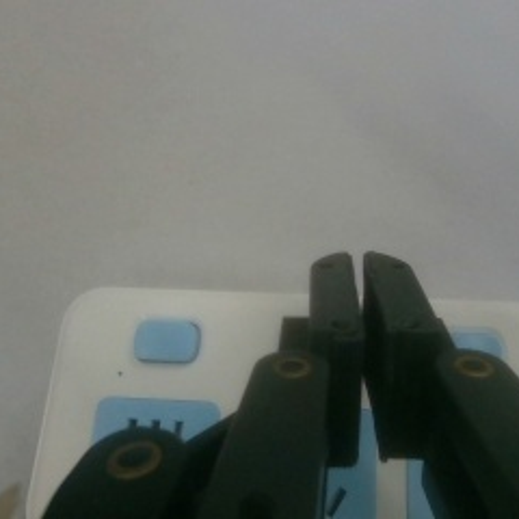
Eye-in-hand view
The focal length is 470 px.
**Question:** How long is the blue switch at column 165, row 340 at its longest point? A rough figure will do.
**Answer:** It's about 2 cm long.

